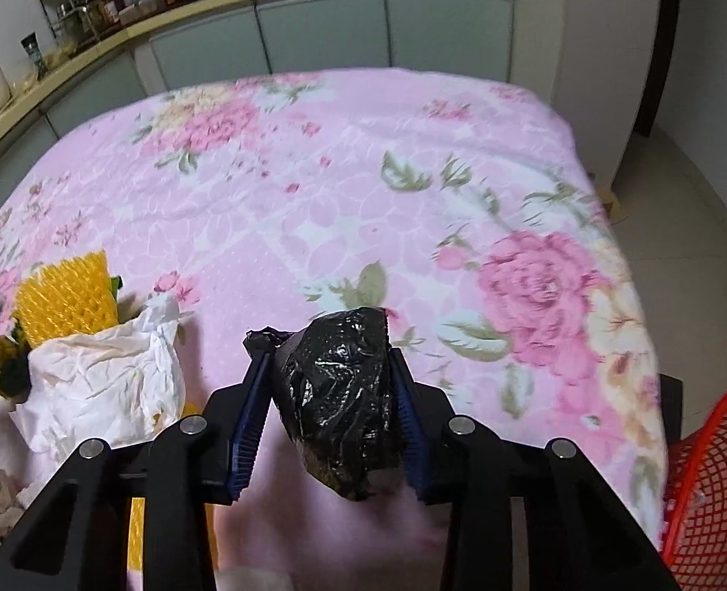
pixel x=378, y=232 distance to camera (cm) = 18.7
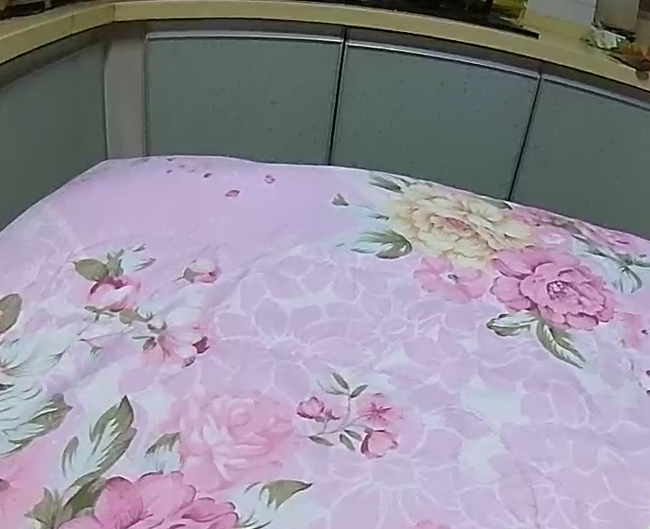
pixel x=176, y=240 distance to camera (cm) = 31.1
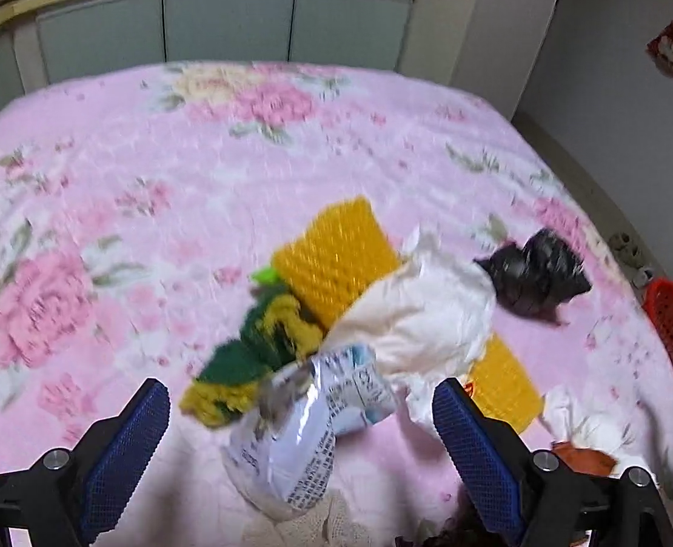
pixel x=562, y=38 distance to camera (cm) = 163.2
